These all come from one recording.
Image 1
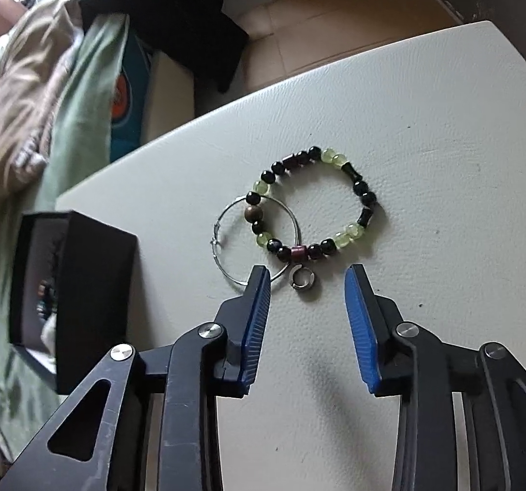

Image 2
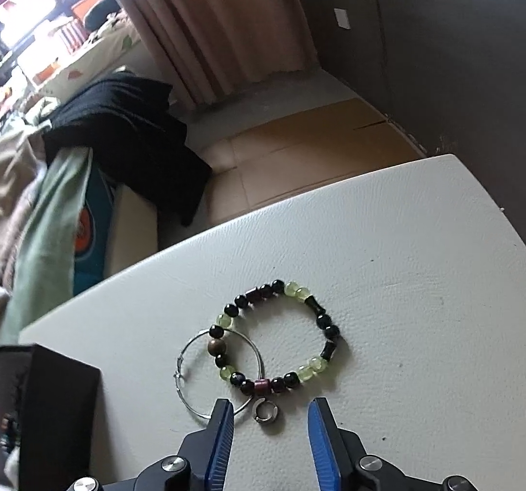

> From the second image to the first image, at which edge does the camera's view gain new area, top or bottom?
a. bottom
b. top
a
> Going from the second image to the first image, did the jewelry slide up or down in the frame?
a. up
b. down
a
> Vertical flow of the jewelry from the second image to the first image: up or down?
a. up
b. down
a
